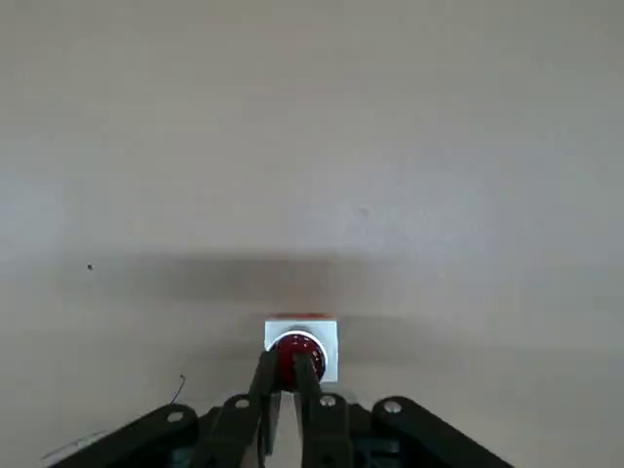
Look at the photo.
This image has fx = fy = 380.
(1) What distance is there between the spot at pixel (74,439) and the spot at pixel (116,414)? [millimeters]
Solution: 31 mm
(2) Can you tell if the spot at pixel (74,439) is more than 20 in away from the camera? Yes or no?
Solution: no
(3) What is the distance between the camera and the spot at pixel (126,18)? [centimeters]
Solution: 25.2 cm
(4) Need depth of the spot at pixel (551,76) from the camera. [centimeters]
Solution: 23.8 cm
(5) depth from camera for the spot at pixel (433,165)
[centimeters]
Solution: 23.9 cm
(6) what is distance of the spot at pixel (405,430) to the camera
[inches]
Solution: 3.7 in
